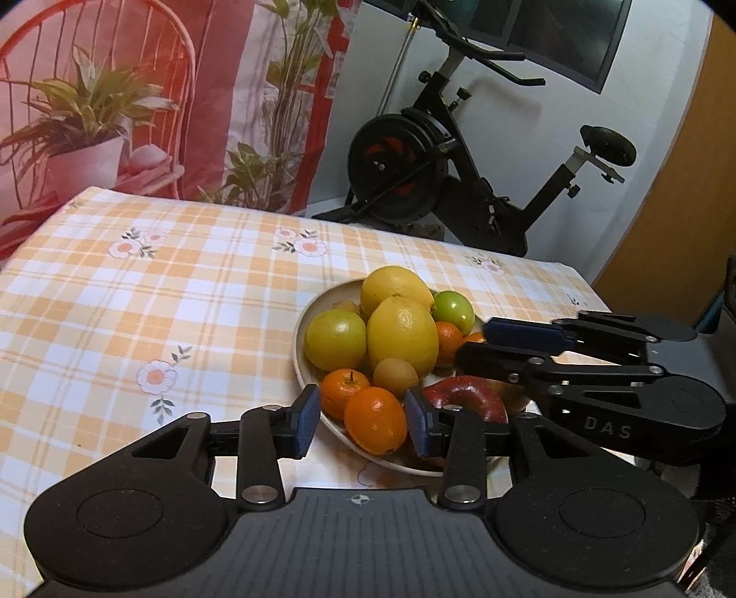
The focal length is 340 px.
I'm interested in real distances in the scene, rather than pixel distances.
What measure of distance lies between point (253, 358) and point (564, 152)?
4.637 feet

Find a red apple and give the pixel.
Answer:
[465, 398]

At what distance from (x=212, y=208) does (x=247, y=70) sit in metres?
0.388

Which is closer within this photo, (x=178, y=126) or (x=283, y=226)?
(x=283, y=226)

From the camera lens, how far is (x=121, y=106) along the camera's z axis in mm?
364

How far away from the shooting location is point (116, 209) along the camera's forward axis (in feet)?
1.140

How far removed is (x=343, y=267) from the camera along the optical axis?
0.376 meters

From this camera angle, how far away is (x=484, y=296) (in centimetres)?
41.2

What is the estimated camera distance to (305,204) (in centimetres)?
107.4

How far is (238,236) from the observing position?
369 millimetres

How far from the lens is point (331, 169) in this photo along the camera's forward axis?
4.933 feet

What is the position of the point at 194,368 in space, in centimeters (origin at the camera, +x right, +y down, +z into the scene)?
(-12.2, 4.1, 23.0)

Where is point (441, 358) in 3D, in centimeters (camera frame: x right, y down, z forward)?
(6.4, 3.7, 26.6)

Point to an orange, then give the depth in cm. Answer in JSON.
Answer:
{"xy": [375, 419], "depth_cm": 18.5}

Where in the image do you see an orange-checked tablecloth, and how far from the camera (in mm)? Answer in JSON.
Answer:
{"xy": [161, 299], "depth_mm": 267}

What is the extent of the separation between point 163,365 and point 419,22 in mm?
1711

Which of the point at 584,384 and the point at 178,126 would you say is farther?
the point at 178,126

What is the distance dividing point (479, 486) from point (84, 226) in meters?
0.457

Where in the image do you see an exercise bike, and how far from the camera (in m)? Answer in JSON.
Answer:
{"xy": [437, 161], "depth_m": 1.188}

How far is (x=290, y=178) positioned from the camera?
905mm

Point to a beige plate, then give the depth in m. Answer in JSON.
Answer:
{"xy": [341, 290], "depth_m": 0.301}

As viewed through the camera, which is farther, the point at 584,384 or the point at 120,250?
the point at 120,250
